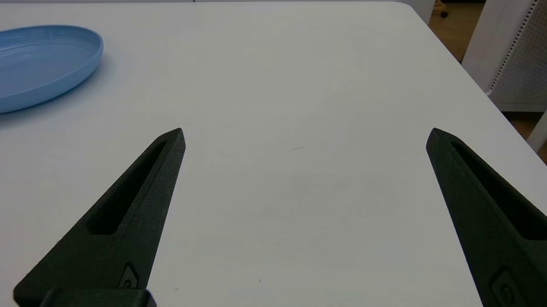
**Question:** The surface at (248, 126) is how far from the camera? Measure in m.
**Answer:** Roughly 0.334 m.

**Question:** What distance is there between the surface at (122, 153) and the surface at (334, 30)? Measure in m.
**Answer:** Estimated: 0.357 m.

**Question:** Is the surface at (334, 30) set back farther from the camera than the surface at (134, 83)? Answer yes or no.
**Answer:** Yes.

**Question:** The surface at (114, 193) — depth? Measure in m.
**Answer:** It's 0.091 m away.

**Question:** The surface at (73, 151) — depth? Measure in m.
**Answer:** Its depth is about 0.315 m.

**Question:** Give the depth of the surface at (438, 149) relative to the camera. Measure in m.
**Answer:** I'd say 0.118 m.

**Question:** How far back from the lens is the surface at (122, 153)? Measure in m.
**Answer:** It's about 0.311 m away.

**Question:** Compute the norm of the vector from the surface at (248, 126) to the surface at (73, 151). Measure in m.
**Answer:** Somewhere around 0.176 m.

